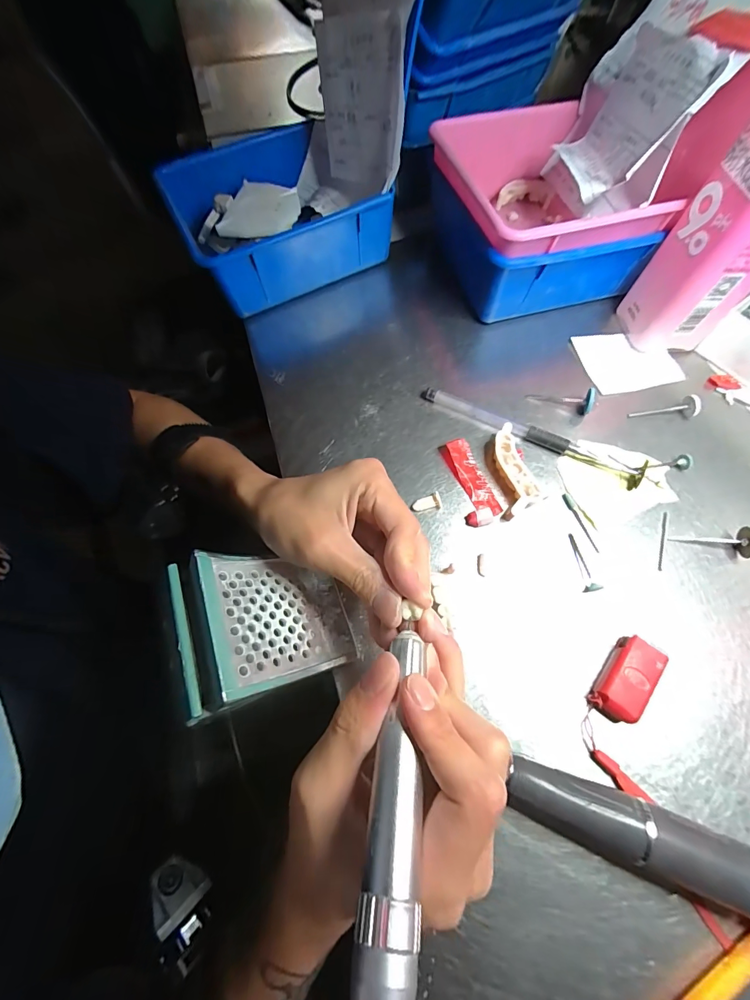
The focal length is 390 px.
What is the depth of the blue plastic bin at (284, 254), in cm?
36.3
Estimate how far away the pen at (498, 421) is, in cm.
29.9
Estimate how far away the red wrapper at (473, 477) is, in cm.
27.9
